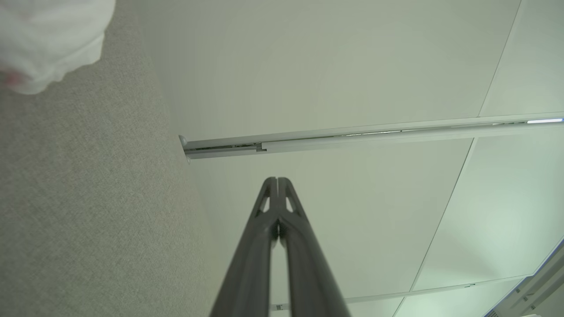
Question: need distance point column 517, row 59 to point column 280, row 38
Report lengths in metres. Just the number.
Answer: 0.765

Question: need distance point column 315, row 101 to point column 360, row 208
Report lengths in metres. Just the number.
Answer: 0.493

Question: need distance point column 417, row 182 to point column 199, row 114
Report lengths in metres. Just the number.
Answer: 0.846

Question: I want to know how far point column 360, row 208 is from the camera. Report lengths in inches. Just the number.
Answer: 35.4

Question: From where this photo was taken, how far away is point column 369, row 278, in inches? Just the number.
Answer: 45.1

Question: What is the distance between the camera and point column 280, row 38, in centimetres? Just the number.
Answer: 57.5

